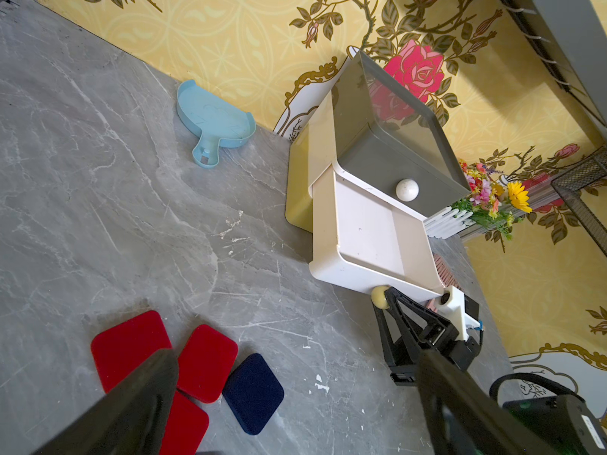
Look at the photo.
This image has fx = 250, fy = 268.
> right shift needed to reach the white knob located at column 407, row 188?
Yep
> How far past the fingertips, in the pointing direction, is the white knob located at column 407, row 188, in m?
0.261 m
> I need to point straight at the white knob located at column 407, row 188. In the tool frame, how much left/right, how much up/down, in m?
Right by 0.155 m; down by 0.031 m
